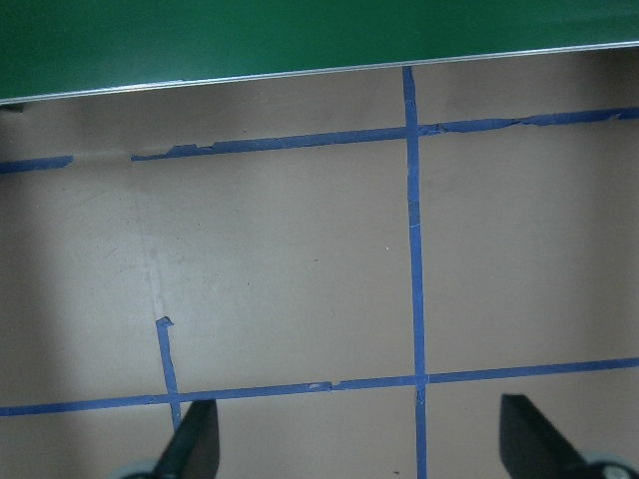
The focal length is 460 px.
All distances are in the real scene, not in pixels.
From pixel <593, 96> to pixel <581, 71> it is 1.0 inches.
In camera coordinates, pixel <339, 454> has a depth of 18.8 inches.
The camera is separated from pixel <593, 96> by 16.0 inches.
Taking depth into account, pixel <392, 143> and pixel <339, 454> are 12.6 inches apart.
